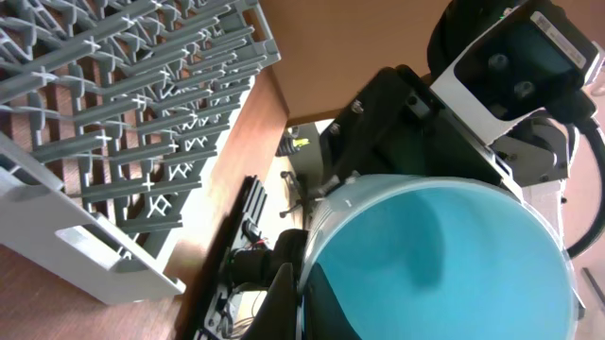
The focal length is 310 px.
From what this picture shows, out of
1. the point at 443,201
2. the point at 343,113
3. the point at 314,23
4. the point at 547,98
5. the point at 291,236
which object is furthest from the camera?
the point at 314,23

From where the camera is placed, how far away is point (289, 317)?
0.210ft

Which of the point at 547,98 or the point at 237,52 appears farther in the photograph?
the point at 237,52

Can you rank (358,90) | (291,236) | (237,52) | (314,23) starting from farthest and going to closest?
1. (358,90)
2. (314,23)
3. (237,52)
4. (291,236)

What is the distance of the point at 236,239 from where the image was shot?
0.51 metres

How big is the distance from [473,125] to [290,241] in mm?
317

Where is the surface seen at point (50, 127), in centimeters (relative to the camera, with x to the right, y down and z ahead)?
(-23.8, -4.0, 28.6)

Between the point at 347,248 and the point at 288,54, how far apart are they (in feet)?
2.47

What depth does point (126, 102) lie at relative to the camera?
273mm

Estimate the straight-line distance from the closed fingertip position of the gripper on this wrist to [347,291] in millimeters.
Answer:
58

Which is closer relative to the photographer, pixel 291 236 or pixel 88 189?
pixel 88 189

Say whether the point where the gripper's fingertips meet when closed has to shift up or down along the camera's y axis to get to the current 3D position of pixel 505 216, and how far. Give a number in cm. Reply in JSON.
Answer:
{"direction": "up", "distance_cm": 1.8}

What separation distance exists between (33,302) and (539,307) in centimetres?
34.8

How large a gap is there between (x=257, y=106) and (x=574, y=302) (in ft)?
2.24

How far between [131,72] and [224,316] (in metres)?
0.35

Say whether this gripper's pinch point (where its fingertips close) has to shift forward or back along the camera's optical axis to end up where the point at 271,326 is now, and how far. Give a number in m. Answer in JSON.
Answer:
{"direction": "back", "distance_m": 0.036}

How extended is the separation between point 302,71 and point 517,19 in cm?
73.8

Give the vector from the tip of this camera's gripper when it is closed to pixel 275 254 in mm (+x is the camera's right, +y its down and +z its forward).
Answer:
(-40, 89, 356)

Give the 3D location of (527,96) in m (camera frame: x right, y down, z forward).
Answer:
(0.112, -0.037, 0.151)

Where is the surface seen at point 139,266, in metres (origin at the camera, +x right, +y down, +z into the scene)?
(-0.138, 0.081, 0.258)

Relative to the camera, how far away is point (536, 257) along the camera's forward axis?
0.10m

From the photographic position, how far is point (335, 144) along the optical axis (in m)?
0.18

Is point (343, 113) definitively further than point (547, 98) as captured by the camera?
Yes

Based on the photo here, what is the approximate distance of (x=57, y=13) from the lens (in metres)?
0.30

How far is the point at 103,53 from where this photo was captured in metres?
0.33

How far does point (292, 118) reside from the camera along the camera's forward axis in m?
0.93

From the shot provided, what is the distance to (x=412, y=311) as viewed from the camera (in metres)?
0.14
